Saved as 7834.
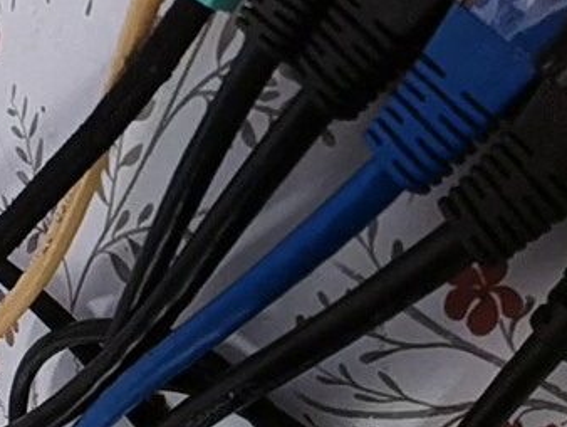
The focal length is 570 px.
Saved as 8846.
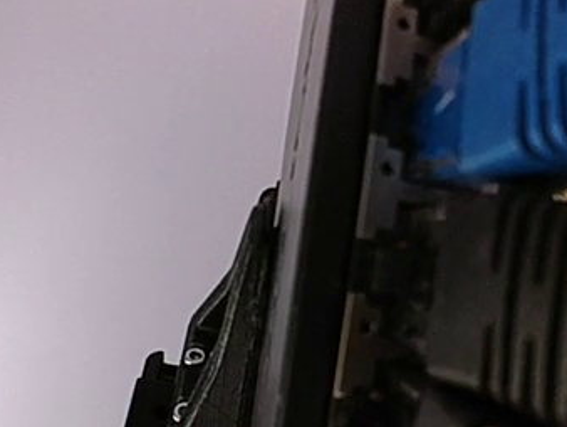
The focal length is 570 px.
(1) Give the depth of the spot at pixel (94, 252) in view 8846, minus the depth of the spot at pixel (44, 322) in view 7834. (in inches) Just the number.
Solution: 21.2
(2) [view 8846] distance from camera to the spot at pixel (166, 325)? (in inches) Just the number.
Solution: 26.6
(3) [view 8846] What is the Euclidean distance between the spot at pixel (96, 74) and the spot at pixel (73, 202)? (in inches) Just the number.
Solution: 6.4
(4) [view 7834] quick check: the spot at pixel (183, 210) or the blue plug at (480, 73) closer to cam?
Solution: blue plug at (480, 73)
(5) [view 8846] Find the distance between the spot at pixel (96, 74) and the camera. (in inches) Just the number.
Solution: 26.9
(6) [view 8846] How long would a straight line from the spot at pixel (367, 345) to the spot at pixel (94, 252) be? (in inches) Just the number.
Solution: 26.0
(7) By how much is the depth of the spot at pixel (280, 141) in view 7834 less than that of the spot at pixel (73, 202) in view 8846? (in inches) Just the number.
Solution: 23.3
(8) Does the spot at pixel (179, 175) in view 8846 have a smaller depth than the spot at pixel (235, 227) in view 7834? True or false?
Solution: False.
